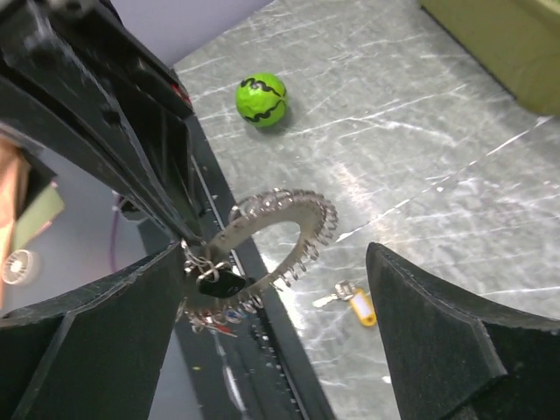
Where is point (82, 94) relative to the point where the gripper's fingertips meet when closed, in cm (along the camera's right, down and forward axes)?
(-8.5, -6.9, 0.1)

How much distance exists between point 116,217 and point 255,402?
37.9cm

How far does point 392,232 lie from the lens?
0.449 meters

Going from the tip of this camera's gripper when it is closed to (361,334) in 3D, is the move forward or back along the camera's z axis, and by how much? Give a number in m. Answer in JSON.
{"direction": "forward", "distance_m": 0.265}

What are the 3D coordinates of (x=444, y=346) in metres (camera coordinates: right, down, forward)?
(0.036, 0.031, 0.077)

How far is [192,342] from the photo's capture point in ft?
1.533

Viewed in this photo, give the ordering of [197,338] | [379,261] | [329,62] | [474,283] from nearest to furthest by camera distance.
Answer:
[379,261], [474,283], [197,338], [329,62]

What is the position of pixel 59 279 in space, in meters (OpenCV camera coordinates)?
(-0.384, 0.121, 0.577)

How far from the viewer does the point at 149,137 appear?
0.197 meters

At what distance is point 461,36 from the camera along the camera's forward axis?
0.498 metres

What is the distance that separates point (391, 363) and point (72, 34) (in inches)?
7.21

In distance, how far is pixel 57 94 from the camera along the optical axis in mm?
147

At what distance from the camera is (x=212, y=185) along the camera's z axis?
56.5 cm

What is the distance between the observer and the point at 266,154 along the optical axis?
0.553 metres

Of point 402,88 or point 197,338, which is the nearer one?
point 197,338

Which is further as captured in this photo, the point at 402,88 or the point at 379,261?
the point at 402,88

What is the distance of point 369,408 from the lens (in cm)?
38.3

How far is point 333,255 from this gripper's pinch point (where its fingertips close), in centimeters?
32.2

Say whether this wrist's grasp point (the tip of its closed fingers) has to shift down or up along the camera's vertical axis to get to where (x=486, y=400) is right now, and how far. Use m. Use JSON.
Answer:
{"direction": "down", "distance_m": 0.018}

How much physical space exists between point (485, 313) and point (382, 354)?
0.363 meters

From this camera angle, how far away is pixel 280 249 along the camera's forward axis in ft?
1.592

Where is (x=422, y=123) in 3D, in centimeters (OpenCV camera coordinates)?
(19.6, -12.2, 49.5)

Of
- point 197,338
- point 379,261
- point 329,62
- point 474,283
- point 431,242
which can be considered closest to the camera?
point 379,261

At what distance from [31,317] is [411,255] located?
0.419 meters

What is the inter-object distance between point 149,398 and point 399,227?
0.389 m

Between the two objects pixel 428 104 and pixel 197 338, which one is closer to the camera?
pixel 197 338

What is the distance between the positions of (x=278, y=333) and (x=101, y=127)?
35.5 centimetres
